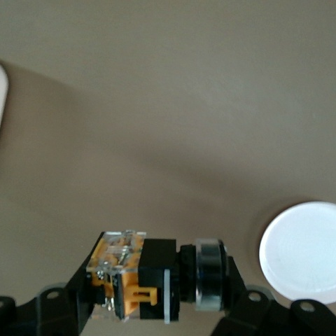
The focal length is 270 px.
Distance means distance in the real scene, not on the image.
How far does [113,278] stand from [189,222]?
38.1 cm

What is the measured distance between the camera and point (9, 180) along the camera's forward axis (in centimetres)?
54.6

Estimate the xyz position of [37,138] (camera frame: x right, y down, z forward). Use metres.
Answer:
(-0.244, -0.056, 0.521)

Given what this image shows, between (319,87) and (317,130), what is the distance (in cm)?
6.8

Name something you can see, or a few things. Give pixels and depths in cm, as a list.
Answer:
- white plate [316,251]: 45.9 cm
- orange switch [138,278]: 11.9 cm

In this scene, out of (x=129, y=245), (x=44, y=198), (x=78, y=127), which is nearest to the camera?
(x=129, y=245)

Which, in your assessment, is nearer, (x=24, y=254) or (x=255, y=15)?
(x=255, y=15)

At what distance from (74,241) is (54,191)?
0.10 meters

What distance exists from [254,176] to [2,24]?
526mm

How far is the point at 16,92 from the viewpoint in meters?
0.52

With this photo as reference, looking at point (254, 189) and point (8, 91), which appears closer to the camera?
point (254, 189)

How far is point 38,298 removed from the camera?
11.2cm

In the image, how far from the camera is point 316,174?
440 mm

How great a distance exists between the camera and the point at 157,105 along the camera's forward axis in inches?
18.54

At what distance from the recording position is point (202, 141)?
46.6 centimetres

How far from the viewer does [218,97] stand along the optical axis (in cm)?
45.0

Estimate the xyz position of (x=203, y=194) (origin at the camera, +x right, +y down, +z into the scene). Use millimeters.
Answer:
(64, 48, 480)

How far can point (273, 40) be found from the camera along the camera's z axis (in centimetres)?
42.1
